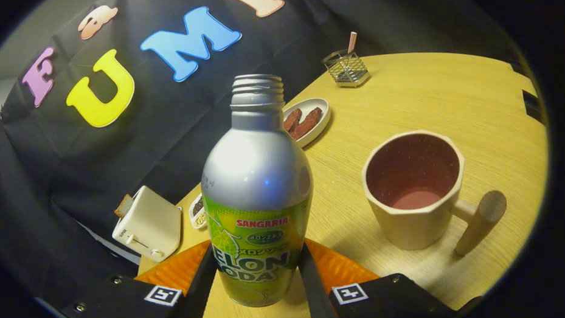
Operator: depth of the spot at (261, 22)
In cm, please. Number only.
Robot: 64.9
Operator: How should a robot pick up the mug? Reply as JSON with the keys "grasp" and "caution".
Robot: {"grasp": "Hold it by the handle or around the outside of its body", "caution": "Keep it upright and avoid knocking it against nearby objects"}
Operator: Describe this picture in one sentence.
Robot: A gripper is around a silver and green melon soda bottle on a wooden table, with a mug, a plate of food, a wire basket and a white toaster nearby, and colourful letters on a black cloth behind.
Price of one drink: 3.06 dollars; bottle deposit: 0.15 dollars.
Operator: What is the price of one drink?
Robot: 3.06 dollars
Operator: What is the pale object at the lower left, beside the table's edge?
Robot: It looks like a small white toaster with a slice of bread sticking out.
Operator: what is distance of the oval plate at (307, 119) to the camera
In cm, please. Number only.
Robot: 47.1
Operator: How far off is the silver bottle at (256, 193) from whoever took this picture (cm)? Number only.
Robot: 8.3
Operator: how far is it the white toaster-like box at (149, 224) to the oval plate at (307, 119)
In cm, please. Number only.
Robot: 45.4
